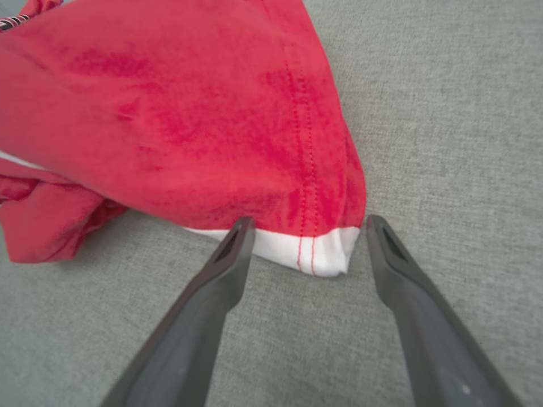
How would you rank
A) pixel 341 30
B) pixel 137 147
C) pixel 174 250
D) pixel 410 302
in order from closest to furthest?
pixel 410 302 < pixel 137 147 < pixel 174 250 < pixel 341 30

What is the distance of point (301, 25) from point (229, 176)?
0.078 meters

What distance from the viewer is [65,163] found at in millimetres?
119

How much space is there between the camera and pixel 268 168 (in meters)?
0.111

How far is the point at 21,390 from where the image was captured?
151 mm

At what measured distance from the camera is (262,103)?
11.4cm

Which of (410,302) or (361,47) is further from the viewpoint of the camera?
(361,47)

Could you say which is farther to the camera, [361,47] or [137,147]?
[361,47]

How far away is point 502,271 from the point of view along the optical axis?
0.084m

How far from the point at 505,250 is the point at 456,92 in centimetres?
7.5

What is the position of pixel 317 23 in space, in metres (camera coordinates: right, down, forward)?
(0.031, -0.121, 0.182)

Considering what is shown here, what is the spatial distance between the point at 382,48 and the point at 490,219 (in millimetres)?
111

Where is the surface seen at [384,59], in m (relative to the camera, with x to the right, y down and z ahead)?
(0.062, -0.079, 0.145)

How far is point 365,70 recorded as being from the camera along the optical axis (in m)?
0.146

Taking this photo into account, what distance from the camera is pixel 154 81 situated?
0.128m

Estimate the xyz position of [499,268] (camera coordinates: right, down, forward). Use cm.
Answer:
(7.6, 2.2, 8.5)

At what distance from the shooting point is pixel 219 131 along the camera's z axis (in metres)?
0.118

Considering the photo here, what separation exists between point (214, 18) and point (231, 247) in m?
0.100

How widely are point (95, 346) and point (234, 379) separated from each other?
7.8 cm

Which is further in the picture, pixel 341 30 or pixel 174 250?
pixel 341 30

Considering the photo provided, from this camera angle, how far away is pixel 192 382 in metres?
0.063

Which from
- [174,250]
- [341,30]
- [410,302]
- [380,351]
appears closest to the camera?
[410,302]

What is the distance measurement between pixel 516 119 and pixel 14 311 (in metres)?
0.284
